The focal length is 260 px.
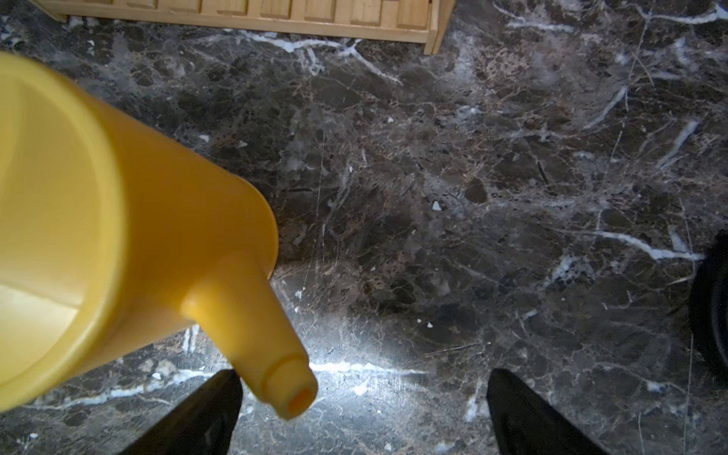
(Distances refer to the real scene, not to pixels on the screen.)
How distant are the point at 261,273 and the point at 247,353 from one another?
31mm

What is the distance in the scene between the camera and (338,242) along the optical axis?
18.5 cm

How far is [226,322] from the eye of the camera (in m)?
0.086

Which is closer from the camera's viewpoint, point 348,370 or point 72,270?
point 72,270

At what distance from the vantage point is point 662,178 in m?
0.182

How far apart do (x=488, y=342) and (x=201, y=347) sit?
204 mm

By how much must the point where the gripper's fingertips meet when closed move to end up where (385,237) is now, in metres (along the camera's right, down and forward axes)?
(0.017, -0.048, 0.089)

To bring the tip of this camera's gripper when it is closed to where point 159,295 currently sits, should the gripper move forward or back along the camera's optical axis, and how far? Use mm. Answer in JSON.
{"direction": "back", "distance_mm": 17}

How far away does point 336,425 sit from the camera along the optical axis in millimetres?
178

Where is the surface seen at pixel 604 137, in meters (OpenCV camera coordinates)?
(0.177, -0.065, 0.185)

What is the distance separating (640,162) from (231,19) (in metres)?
0.306

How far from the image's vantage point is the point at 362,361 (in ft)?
0.591

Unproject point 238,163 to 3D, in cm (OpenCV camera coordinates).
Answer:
(-9.1, -4.8, 18.9)

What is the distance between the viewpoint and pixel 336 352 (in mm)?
181

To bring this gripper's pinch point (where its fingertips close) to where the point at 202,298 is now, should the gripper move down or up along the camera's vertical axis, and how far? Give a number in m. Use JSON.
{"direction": "up", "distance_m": 0.029}

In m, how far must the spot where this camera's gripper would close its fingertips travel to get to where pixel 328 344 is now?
0.092

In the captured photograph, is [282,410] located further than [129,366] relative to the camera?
No

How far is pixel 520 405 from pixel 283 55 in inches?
9.23

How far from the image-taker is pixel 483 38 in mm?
190

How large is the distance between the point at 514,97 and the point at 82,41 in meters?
0.331

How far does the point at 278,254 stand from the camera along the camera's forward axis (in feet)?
0.607

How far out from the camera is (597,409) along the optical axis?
0.574ft

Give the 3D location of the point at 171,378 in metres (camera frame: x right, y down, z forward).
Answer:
(-0.136, 0.097, 0.183)

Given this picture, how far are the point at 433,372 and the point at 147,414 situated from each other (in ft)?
0.677

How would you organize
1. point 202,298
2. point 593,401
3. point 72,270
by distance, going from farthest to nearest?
point 593,401
point 202,298
point 72,270

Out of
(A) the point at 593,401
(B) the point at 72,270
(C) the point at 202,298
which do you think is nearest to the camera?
(B) the point at 72,270
